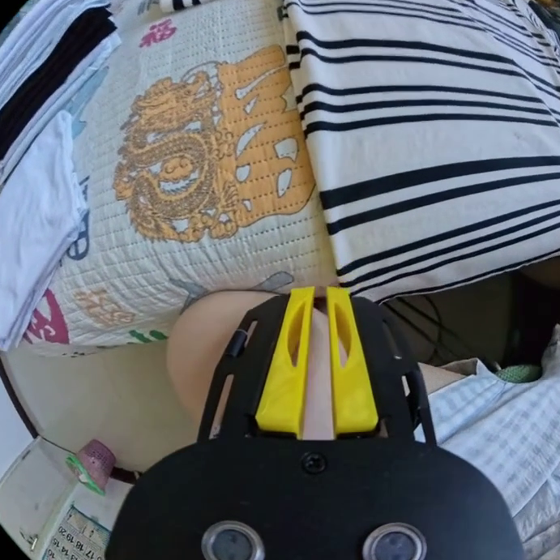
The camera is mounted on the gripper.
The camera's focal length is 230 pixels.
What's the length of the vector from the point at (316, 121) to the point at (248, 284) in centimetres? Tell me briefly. Close to 13.1 cm.
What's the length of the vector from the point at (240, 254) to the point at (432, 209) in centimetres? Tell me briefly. Close to 15.1 cm.
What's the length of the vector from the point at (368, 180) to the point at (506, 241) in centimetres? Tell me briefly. Close to 16.7 cm.
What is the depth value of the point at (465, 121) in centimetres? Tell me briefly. About 11.9 cm from the camera.
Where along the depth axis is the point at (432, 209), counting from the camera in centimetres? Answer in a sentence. That's 14.3 cm.
